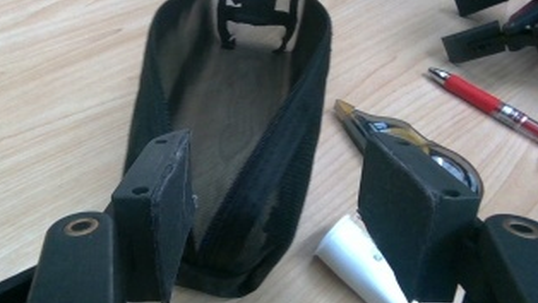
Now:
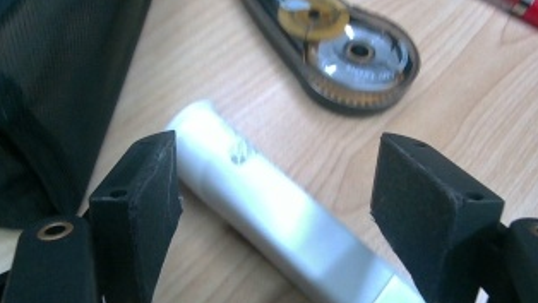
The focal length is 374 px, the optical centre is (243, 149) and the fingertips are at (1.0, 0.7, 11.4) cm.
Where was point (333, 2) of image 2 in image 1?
[415, 136]
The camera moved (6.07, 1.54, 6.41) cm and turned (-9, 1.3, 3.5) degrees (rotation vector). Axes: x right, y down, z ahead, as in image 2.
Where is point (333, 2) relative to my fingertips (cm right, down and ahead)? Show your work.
Match in image 1: (415, 136)
Lens distortion: small
Corrected for the turn = (415, 136) rotated by (9, -1.3, -3.5) degrees = (405, 66)
Disparity in x = 405 − 333 = 72 px
Pixels from centre = 405 − 243 = 162 px
Depth = (focal length × move right − pixels from centre × move ahead) / disparity = (374 × 6.07 − 162 × 6.41) / 72 = (2270.18 − 1038.42) / 72 = 1231.76 / 72 = 17.1 cm
Right of the camera = (x − centre x) × depth / focal length = (333 − 243) × 17.1 / 374 = 4.1 cm
Down from the camera = (y − centre y) × depth / focal length = (2 − 149) × 17.1 / 374 = -6.7 cm
From the fingertips = (right, down, depth) − fingertips = (4.1, -6.7, 17.1) − (1.0, 0.7, 11.4) = (3.1, -7.4, 5.7) cm
Between the fingers? no
